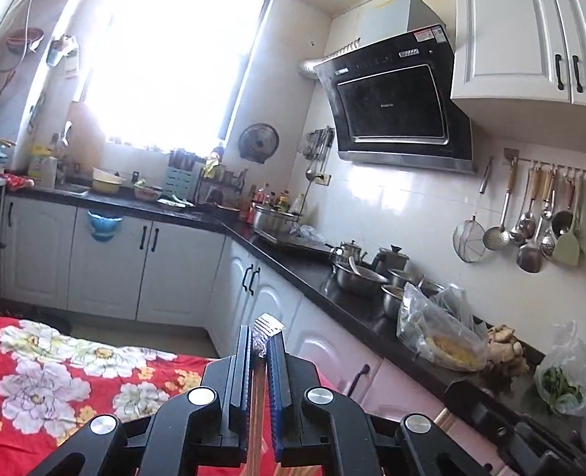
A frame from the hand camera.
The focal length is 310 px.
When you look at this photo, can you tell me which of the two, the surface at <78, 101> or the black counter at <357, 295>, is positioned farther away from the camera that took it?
the surface at <78, 101>
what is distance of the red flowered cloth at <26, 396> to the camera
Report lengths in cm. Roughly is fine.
around 31 centimeters
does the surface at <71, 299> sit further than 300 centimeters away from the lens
no
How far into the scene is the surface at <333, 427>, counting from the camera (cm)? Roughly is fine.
around 7 centimeters
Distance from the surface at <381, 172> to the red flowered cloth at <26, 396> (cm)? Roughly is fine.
around 166 centimeters
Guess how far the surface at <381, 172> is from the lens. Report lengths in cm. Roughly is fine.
around 159 centimeters
